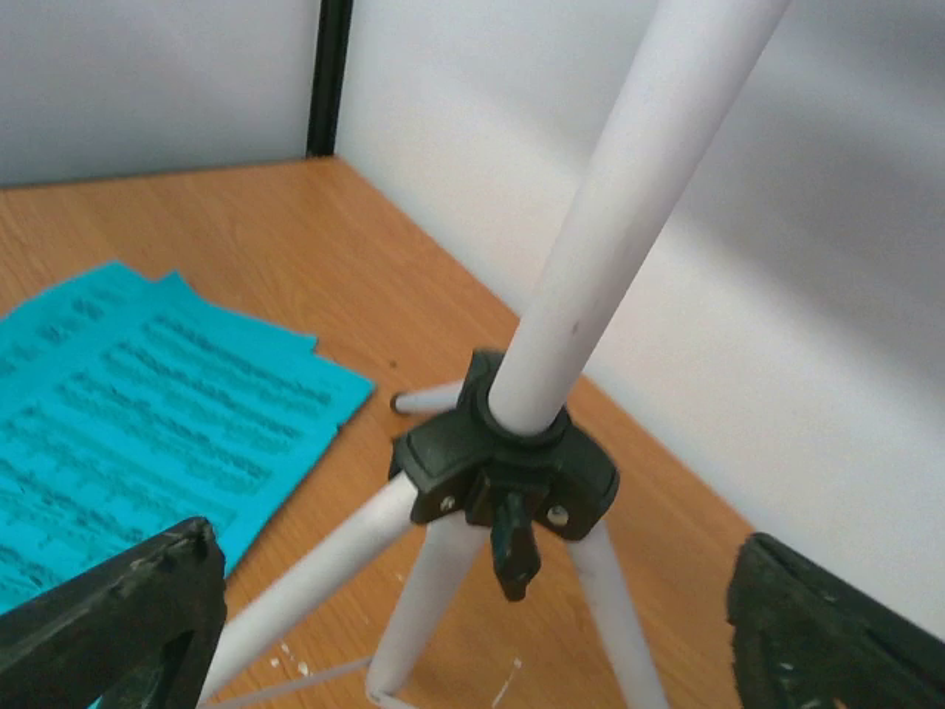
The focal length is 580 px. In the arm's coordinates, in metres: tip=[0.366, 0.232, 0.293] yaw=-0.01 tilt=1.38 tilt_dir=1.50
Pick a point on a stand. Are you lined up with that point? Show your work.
Stand: at (681, 89)
Spot straight below the gripper: below the image
Gap right in the image ~ 0.033 m
Gap up in the image ~ 0.093 m
Image right, in the arm's axes = (cos(yaw), sin(yaw)) = (cos(-0.01), sin(-0.01)) = (1.000, -0.010)
Image up, in the arm's axes = (-sin(yaw), cos(yaw)) = (0.010, 1.000)
Move = gap right * image right + gap up * image up = 0.033 * (1.000, -0.010) + 0.093 * (0.010, 1.000) = (0.034, 0.093) m
Goal = tip + move = (0.366, 0.232) + (0.034, 0.093) = (0.400, 0.325) m
Length of the move = sqrt(0.034**2 + 0.093**2) = 0.099 m
Lined up (within 0.02 m)? 0.099 >= 0.02, so no
